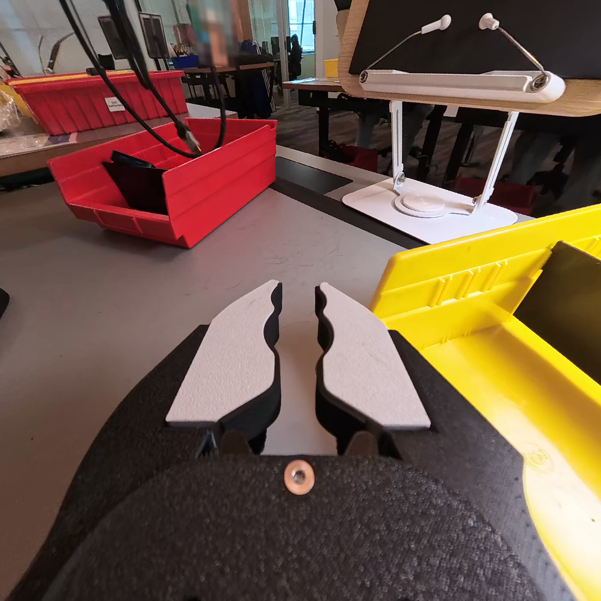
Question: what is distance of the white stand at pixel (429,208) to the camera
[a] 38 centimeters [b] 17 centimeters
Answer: [a] 38 centimeters

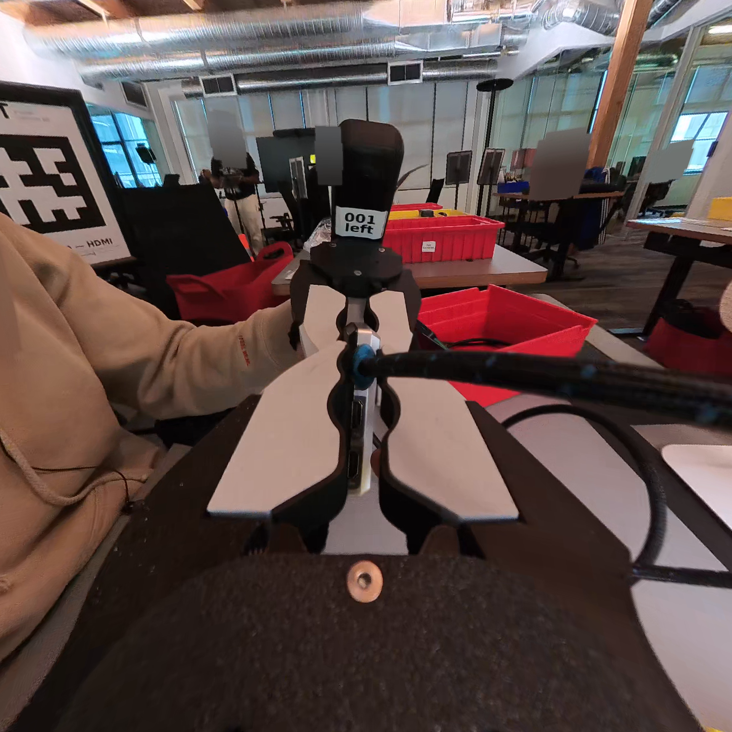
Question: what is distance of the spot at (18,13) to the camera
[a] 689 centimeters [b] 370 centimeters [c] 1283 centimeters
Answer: [b] 370 centimeters

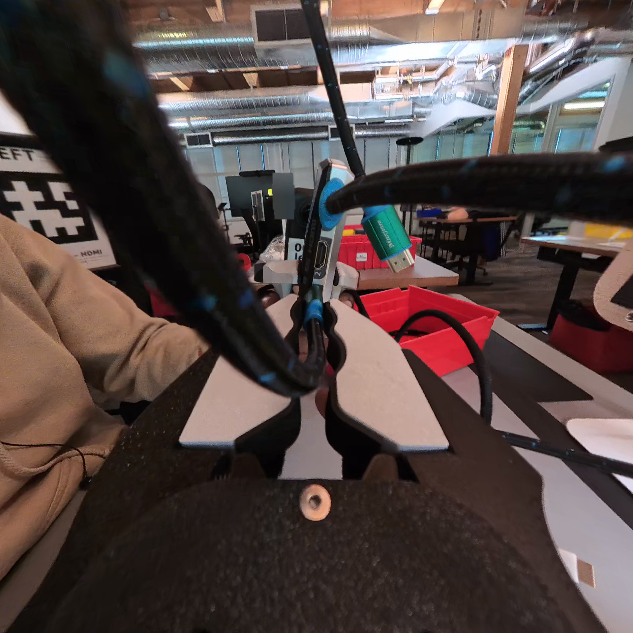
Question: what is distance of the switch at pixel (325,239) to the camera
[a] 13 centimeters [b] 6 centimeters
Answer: [a] 13 centimeters

